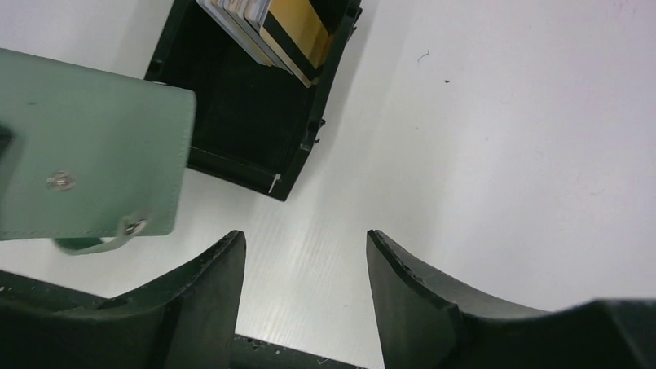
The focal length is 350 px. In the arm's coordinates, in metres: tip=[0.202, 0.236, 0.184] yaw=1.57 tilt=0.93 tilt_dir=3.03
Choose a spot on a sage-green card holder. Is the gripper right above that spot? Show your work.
Sage-green card holder: pixel (81, 186)
Spot straight below the gripper: (279, 221)
Gap right in the picture ≈ -0.096 m
Gap up in the picture ≈ 0.021 m
Picture right, in the arm's axes = (cos(yaw), sin(yaw)) = (cos(1.57), sin(1.57)) = (0.001, 1.000)
Picture up, in the arm's axes = (-sin(yaw), cos(yaw)) = (-1.000, 0.001)
Move = gap right × picture right + gap up × picture up = -0.096 × (0.001, 1.000) + 0.021 × (-1.000, 0.001) = (-0.021, -0.096) m
Goal = tip + move = (0.202, 0.236) + (-0.021, -0.096) = (0.181, 0.140) m
Length of the move = √((-0.021)² + (-0.096)²) = 0.098 m
Lined up (within 0.02 m)? 0.098 ≥ 0.02, so no
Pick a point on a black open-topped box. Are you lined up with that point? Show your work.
Black open-topped box: pixel (258, 116)
Spot straight below the gripper: (279, 221)
Gap right in the picture ≈ -0.020 m
Gap up in the picture ≈ 0.095 m
Picture right, in the arm's axes = (cos(yaw), sin(yaw)) = (cos(1.57), sin(1.57)) = (0.001, 1.000)
Picture up, in the arm's axes = (-sin(yaw), cos(yaw)) = (-1.000, 0.001)
Move = gap right × picture right + gap up × picture up = -0.020 × (0.001, 1.000) + 0.095 × (-1.000, 0.001) = (-0.095, -0.020) m
Goal = tip + move = (0.202, 0.236) + (-0.095, -0.020) = (0.107, 0.216) m
Length of the move = √((-0.095)² + (-0.020)²) = 0.097 m
Lined up (within 0.02 m)? 0.097 ≥ 0.02, so no
